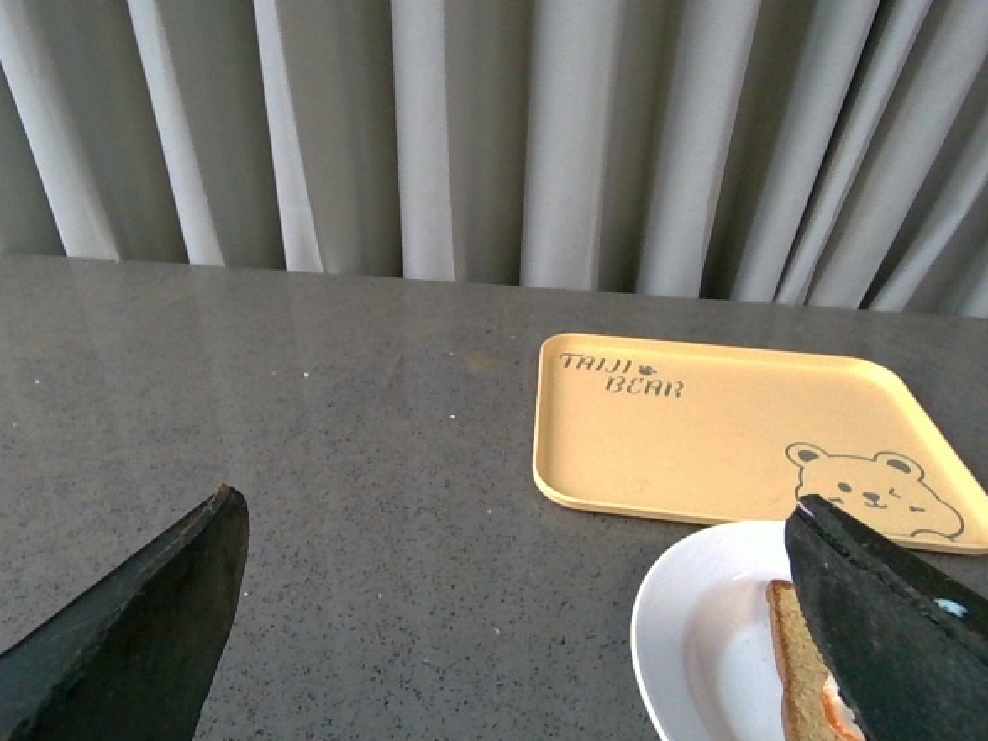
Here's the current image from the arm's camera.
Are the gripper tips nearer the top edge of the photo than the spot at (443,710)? yes
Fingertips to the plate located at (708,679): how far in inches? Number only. 11.6
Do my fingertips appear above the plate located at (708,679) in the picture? yes
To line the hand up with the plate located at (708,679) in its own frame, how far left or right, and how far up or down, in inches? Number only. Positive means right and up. 4.8, -9.2
